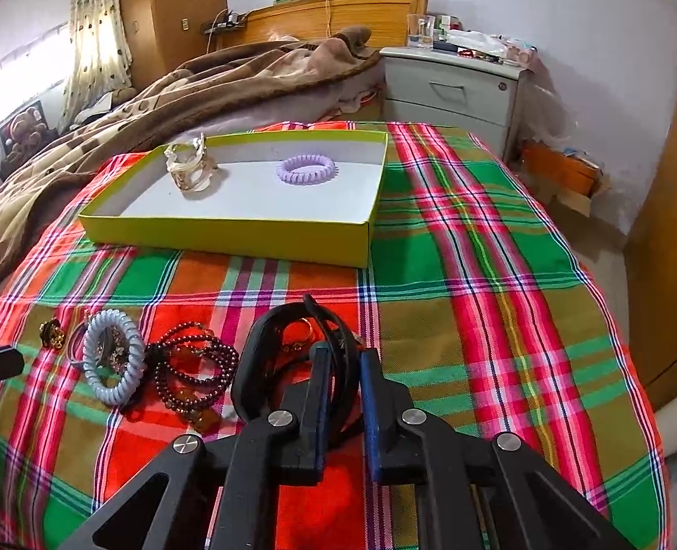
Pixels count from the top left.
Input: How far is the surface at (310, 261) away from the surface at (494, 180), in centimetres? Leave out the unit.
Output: 19.6
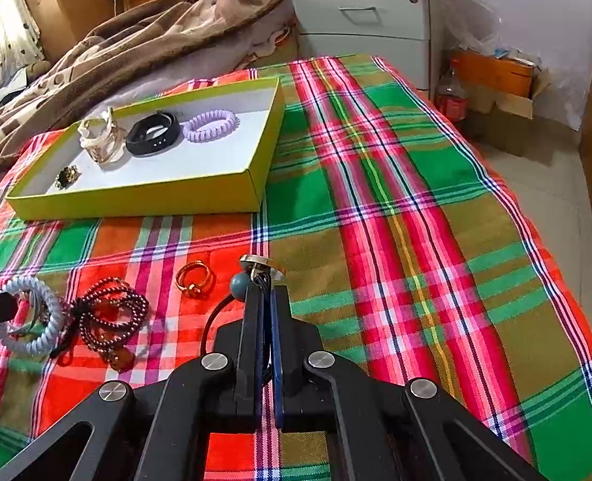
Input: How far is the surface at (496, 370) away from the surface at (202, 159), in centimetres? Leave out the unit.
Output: 25.6
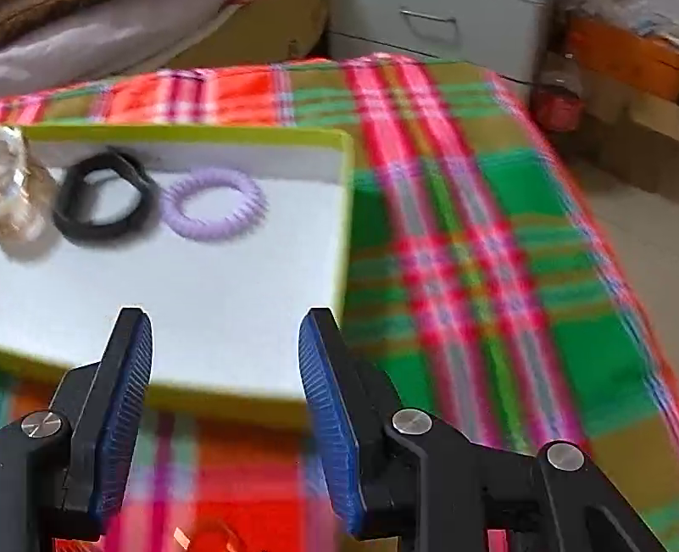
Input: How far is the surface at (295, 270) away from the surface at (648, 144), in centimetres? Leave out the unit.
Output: 103.2
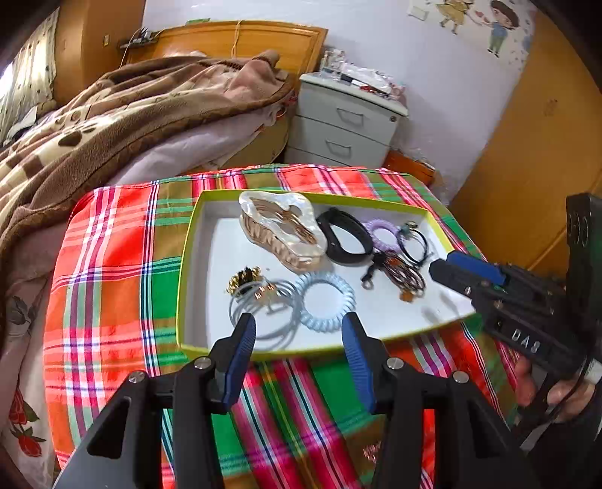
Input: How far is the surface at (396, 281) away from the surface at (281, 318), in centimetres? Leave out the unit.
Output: 12.0
